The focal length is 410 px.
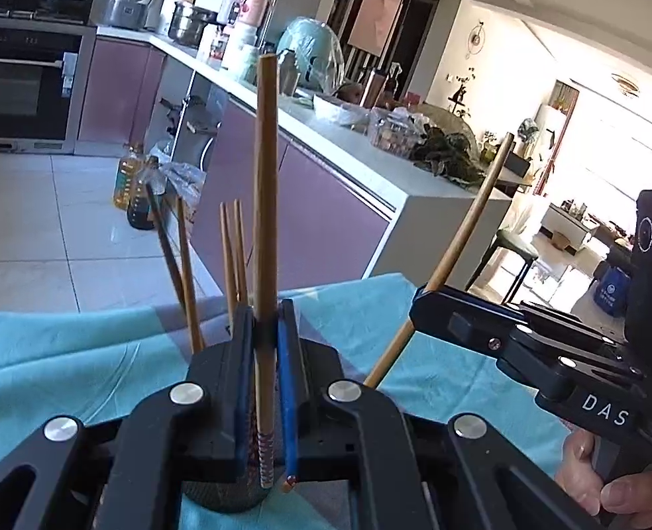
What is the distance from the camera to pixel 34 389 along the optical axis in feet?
0.818

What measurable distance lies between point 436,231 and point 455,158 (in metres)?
0.270

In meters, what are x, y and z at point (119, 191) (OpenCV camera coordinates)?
(-0.996, -0.341, 1.777)

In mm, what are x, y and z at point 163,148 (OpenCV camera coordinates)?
(-805, -576, 1858)

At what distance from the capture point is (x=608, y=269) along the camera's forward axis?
3.100 metres

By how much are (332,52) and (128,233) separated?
48.72 inches

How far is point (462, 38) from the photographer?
4135mm

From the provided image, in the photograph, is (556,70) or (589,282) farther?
(556,70)

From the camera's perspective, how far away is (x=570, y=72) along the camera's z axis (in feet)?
14.702

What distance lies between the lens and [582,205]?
4.289 meters

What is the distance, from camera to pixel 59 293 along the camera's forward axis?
123.1cm

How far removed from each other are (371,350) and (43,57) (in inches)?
87.62

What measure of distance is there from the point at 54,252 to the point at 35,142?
38.75 inches

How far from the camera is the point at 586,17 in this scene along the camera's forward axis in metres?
2.765

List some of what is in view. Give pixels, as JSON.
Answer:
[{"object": "mesh cup", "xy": [224, 501]}]

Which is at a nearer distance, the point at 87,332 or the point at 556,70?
the point at 87,332

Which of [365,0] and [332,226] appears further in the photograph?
[365,0]

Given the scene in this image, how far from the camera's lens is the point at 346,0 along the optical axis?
10.500 feet
